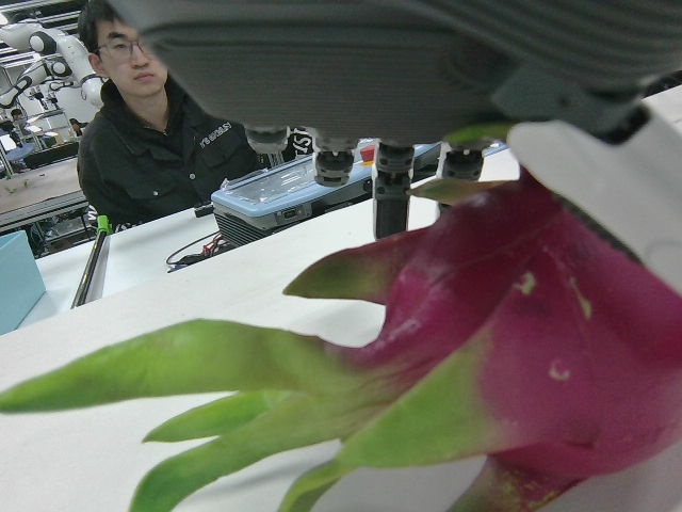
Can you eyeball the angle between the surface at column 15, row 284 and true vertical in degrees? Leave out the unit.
3
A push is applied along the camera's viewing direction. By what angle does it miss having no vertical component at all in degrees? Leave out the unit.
22
